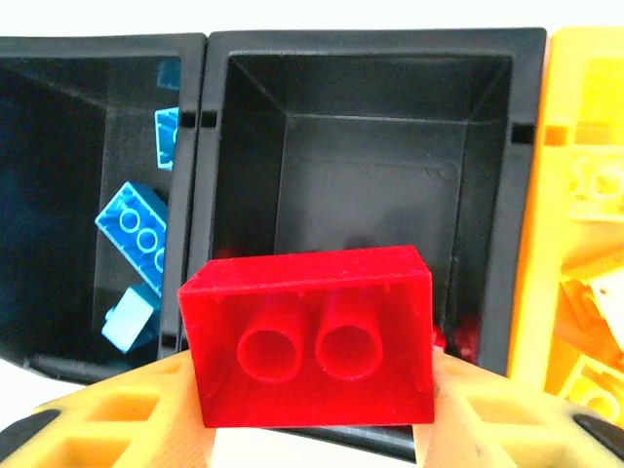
Question: What's the actual width across the small red plastic brick seen at (x=317, y=338)? Use a full sentence.
Answer: A grasp on the small red plastic brick seen at (x=317, y=338) requires a jaw opening of about 0.047 m.

Question: Compute the norm of the vector from the small red plastic brick seen at (x=317, y=338) to the yellow-orange container seen at (x=568, y=299). Use a full sentence.
Answer: The estimated distance from the yellow-orange container seen at (x=568, y=299) to the small red plastic brick seen at (x=317, y=338) is 0.168 m.

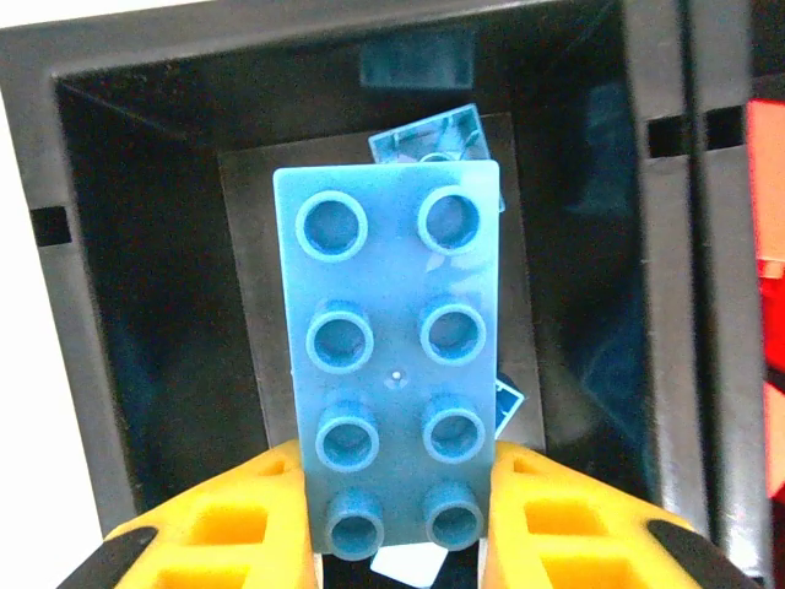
Question: What's the actual width across the blue brick seen at (x=390, y=246)? Use a full sentence.
Answer: A grasp on the blue brick seen at (x=390, y=246) requires a jaw opening of about 0.031 m.

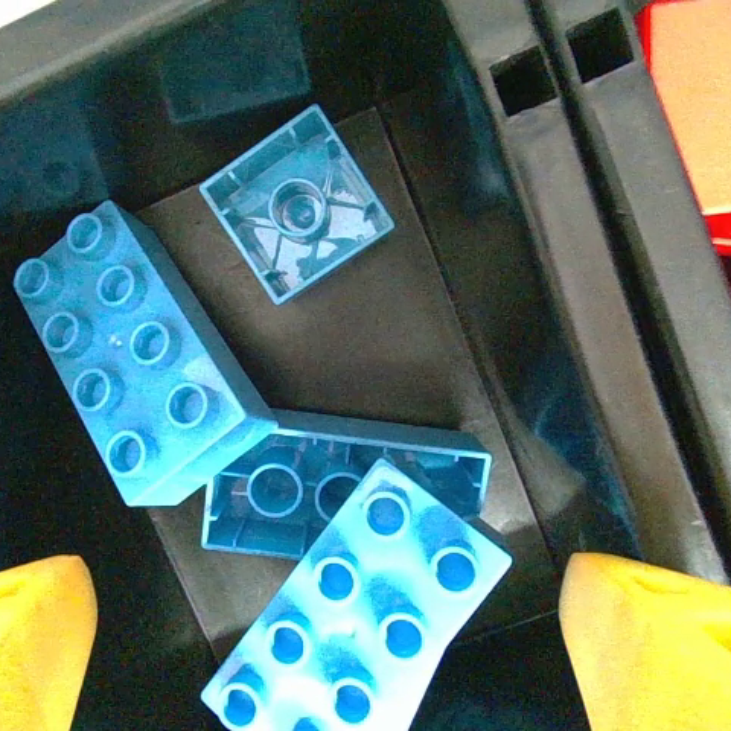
Question: What's the actual width across the light blue brick seen at (x=296, y=204)? Use a full sentence.
Answer: A grasp on the light blue brick seen at (x=296, y=204) requires a jaw opening of about 0.032 m.

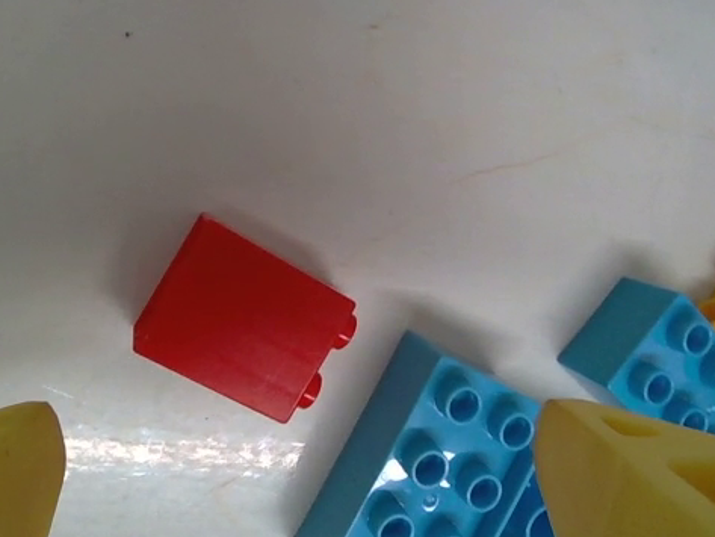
Question: What's the actual width across the red lego? Use a full sentence.
Answer: A grasp on the red lego requires a jaw opening of about 0.039 m.

